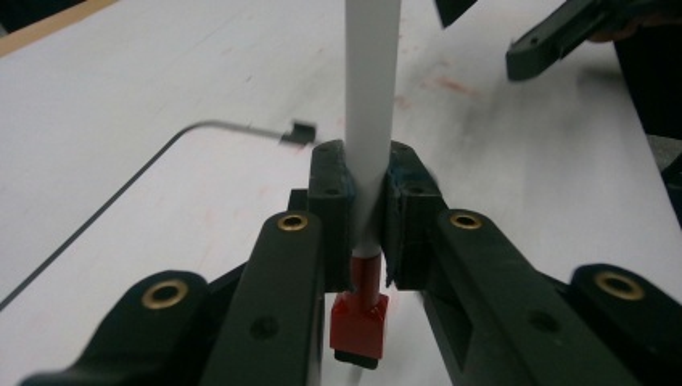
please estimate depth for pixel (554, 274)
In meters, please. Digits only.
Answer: 0.151
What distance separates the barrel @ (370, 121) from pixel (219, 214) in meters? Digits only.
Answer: 0.117
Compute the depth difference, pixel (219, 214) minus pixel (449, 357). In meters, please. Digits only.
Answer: 0.105
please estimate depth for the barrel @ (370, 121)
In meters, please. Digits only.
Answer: 0.084
